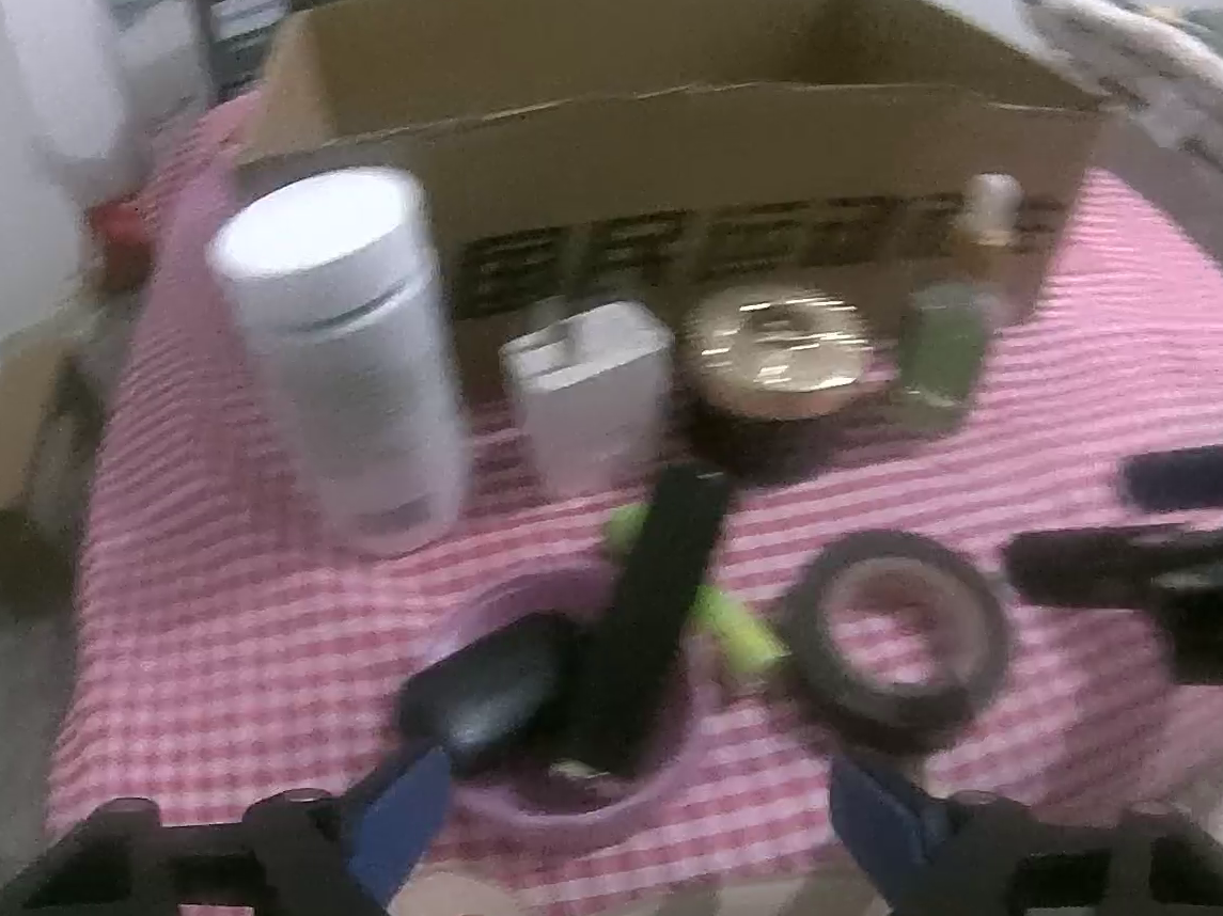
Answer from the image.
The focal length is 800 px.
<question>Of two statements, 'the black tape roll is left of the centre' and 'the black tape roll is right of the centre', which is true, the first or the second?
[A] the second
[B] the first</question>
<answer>A</answer>
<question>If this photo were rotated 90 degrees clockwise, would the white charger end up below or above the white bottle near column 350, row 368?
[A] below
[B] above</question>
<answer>A</answer>
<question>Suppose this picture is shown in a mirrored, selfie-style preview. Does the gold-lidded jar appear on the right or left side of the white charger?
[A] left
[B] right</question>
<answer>A</answer>
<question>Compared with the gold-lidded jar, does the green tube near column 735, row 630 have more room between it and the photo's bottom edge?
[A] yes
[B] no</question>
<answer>B</answer>
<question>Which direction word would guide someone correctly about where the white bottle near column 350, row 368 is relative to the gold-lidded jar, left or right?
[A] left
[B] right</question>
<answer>A</answer>
